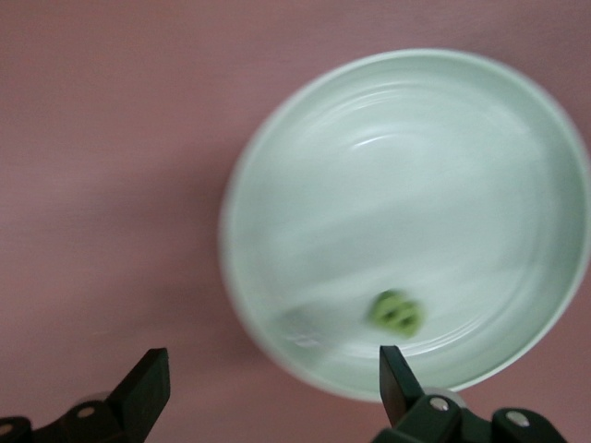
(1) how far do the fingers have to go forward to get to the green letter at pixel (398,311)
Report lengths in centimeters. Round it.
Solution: 6 cm
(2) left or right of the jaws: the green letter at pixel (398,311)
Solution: right
